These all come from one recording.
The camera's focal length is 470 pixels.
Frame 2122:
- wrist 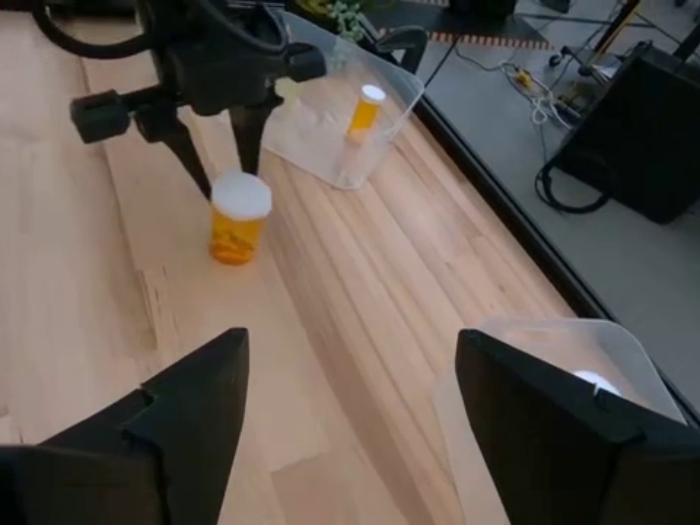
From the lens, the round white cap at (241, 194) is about 0.36 m away.
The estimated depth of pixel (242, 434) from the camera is 0.31 m.
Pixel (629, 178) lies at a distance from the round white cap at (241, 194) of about 2.26 m.
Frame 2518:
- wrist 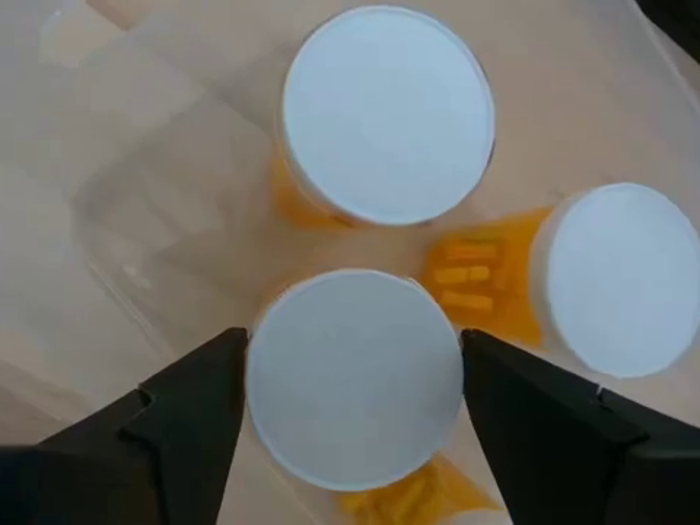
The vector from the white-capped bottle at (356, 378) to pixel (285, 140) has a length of 0.05 m.
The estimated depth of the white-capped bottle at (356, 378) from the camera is 0.10 m.
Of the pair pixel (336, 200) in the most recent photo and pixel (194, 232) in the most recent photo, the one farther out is pixel (194, 232) in the most recent photo.
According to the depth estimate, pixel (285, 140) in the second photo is 0.10 m from the camera.
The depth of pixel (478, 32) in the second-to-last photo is 3.17 m.
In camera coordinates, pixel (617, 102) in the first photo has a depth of 2.03 m.
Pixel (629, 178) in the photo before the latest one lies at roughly 2.17 m from the camera.
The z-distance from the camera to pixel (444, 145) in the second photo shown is 0.10 m.
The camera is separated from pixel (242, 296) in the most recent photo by 0.16 m.
